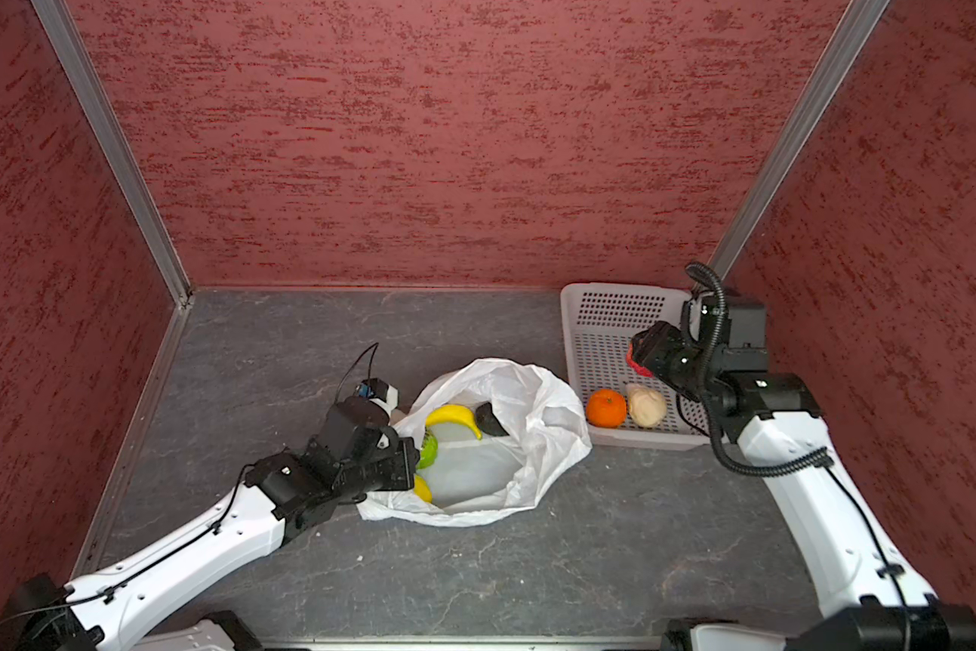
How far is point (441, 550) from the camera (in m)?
0.871
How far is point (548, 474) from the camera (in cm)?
77.2
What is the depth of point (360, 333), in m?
1.164
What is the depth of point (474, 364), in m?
0.808
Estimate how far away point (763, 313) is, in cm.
58.9
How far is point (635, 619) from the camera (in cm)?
81.0
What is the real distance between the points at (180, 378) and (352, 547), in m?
0.490
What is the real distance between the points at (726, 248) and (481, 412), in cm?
64.8
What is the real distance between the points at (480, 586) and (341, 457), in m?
0.393
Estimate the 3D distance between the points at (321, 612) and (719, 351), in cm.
65.2
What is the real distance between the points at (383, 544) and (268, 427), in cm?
30.8
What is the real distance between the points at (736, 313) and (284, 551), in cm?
72.2
